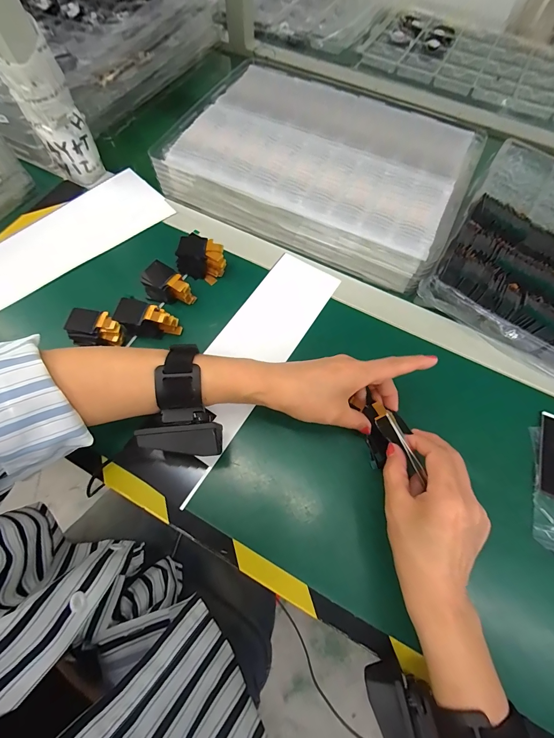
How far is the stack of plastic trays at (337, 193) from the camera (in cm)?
43.7
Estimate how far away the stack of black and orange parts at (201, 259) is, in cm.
38.5
